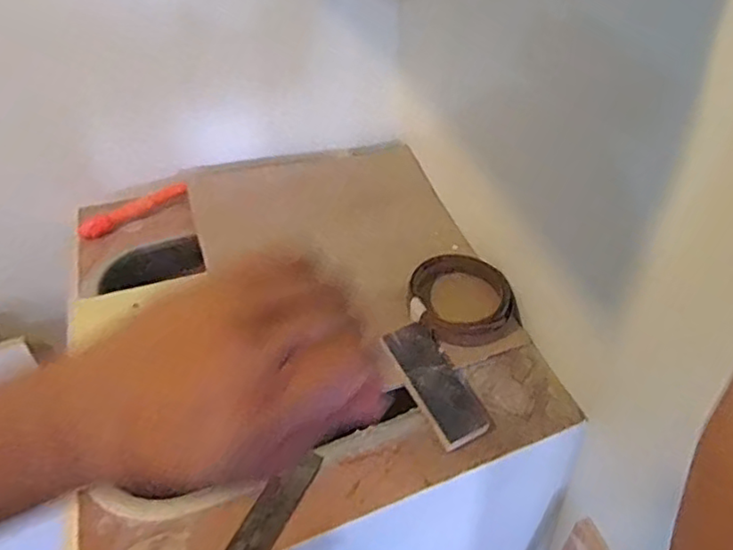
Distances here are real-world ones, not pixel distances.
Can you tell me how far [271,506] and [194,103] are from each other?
0.76 metres

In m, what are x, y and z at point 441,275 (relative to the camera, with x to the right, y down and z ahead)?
(0.115, 0.000, 0.893)

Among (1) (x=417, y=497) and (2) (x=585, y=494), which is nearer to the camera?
(1) (x=417, y=497)

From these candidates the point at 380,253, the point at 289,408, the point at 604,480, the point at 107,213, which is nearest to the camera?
the point at 289,408

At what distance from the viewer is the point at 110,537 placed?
714 millimetres

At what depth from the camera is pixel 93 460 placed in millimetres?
260

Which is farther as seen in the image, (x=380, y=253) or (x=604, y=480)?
(x=380, y=253)

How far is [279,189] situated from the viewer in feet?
3.46

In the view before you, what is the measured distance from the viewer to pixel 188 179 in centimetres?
109.2

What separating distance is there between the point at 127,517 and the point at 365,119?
707 mm

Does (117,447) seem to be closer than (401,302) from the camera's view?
Yes

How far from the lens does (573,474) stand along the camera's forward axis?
2.800ft

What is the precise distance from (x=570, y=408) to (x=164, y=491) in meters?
0.47

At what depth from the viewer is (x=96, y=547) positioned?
2.326ft

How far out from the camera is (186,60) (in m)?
1.09

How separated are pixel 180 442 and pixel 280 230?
29.04 inches

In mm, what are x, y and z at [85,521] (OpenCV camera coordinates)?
(-273, 248, 723)

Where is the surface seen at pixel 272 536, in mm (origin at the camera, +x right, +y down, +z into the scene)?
(-87, 265, 686)

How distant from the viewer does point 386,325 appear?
2.698ft

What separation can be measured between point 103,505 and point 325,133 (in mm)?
674

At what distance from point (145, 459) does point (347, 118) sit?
37.14 inches

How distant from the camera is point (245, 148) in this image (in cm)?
120.6

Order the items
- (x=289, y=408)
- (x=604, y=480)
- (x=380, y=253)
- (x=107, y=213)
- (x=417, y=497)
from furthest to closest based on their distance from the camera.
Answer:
(x=107, y=213), (x=380, y=253), (x=604, y=480), (x=417, y=497), (x=289, y=408)
